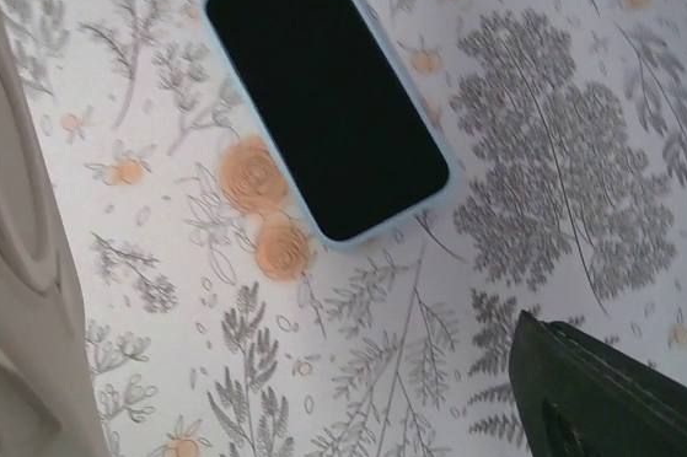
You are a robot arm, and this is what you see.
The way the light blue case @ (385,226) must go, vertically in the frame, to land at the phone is up.
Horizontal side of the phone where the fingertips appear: left
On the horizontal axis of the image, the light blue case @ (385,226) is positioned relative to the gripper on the right.
